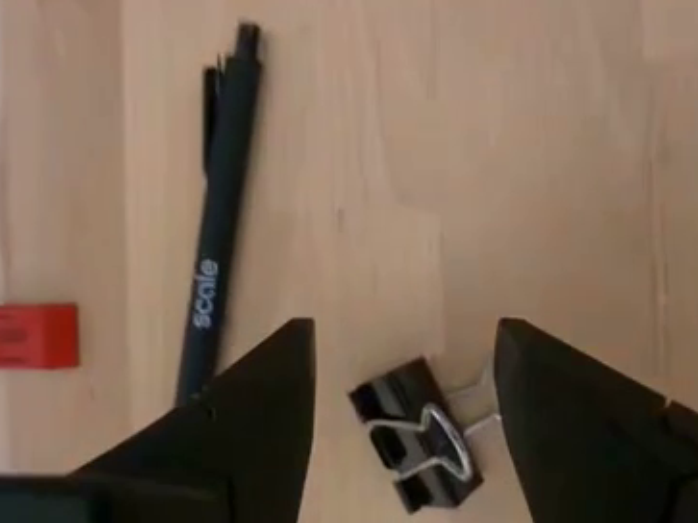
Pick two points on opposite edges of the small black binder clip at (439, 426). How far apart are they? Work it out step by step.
Actual span ≈ 3.2 cm
Edges: (407, 361), (472, 490)
Span in the image = √((472 − 407)² + (490 − 361)²) = 144 px
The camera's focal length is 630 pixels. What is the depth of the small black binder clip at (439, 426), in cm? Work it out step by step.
Distance = focal length × actual span / span in the image = 630 × 3.2 / 144 = 14.0 cm
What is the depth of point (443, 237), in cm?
14.7
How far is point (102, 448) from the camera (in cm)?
17.5
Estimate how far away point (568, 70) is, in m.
0.139
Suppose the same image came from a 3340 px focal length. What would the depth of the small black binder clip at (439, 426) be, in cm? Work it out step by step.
Distance = focal length × actual span / span in the image = 3340 × 3.2 / 144 = 74.2 cm
